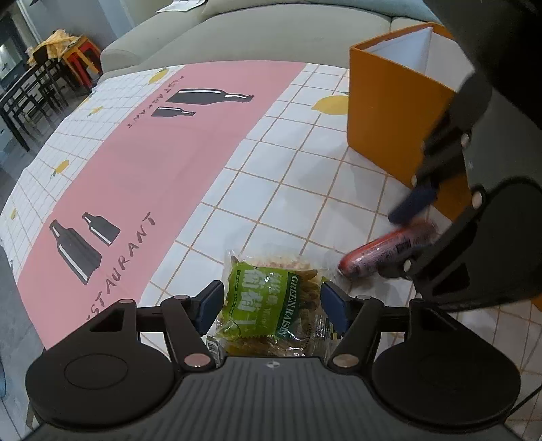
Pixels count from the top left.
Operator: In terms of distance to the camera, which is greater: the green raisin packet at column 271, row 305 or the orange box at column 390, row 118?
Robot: orange box
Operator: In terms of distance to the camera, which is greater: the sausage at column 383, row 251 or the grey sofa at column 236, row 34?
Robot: grey sofa
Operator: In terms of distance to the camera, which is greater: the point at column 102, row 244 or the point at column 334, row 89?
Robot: point at column 334, row 89
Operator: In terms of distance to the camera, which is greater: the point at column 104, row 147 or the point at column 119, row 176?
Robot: point at column 104, row 147
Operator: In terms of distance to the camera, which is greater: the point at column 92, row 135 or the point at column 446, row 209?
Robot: point at column 92, row 135
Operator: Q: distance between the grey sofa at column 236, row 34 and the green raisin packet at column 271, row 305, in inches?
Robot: 26.2
